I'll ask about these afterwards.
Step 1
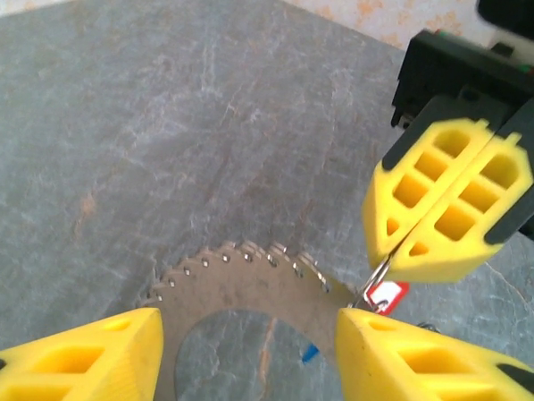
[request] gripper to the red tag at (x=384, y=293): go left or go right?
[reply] Right.
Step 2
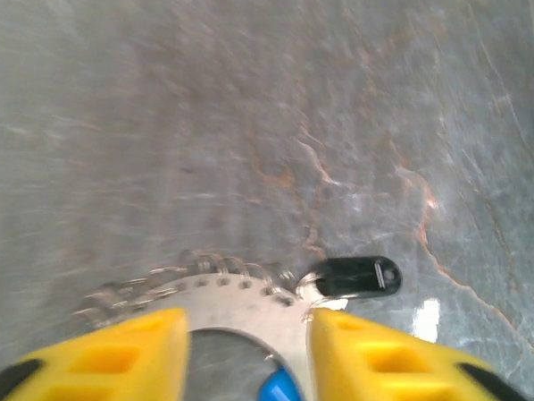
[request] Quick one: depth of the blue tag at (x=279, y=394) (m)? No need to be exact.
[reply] 0.16 m.
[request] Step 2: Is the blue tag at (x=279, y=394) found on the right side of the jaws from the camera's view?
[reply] Yes.
